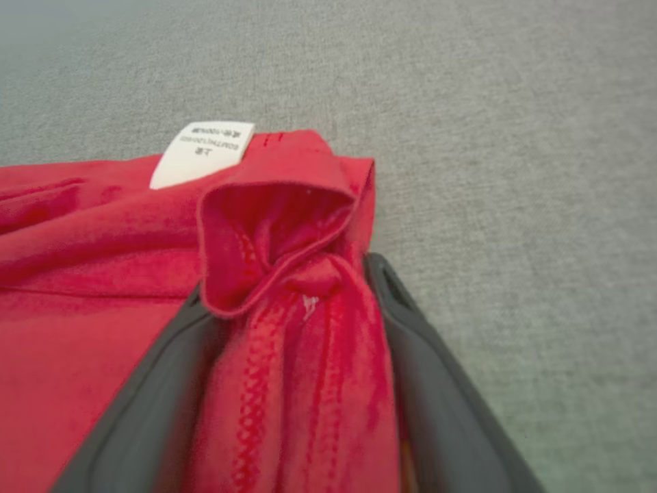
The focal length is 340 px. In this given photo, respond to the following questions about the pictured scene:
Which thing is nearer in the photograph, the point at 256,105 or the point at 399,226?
the point at 399,226

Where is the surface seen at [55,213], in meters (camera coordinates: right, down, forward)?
(-0.098, -0.012, 0.111)

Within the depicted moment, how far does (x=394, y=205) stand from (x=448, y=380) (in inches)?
2.24

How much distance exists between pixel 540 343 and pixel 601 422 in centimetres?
2.0

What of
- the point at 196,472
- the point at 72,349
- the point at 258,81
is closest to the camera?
the point at 196,472

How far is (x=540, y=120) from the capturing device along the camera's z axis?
118 millimetres

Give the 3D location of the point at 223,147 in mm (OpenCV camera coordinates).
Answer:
(-34, -32, 106)

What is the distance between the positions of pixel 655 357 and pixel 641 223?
38 millimetres

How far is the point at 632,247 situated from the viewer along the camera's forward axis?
9.4 cm

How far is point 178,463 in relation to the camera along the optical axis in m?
0.06

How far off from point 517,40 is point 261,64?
112 millimetres

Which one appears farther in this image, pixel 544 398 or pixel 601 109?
pixel 601 109

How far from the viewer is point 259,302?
83 millimetres

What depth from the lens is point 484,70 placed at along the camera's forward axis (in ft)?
0.44

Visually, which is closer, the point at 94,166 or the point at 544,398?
the point at 544,398

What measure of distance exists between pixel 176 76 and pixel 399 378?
6.77 inches

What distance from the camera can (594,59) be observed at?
13.1 cm

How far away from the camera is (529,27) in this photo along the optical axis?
145 mm

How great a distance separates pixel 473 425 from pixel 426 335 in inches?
0.80

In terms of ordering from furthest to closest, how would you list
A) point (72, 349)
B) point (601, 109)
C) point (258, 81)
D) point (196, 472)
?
point (258, 81) > point (601, 109) > point (72, 349) > point (196, 472)

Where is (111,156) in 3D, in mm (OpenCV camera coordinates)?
(-94, -39, 136)

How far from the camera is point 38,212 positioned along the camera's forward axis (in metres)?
0.11

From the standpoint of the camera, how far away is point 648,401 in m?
0.08
